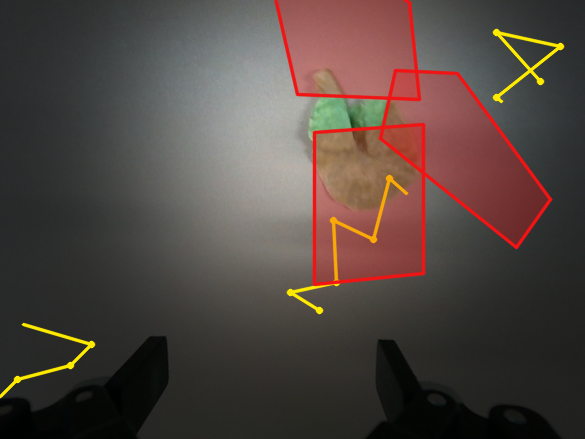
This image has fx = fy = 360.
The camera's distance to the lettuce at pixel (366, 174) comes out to 36.8 cm.
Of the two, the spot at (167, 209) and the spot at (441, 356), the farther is the spot at (441, 356).
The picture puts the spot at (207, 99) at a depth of 34.6 cm.
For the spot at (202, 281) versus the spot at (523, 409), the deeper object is the spot at (202, 281).
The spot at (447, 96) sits 35.0 cm from the camera.
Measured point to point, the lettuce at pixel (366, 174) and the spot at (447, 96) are 11.0 cm apart.
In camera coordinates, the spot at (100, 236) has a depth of 38.8 cm.
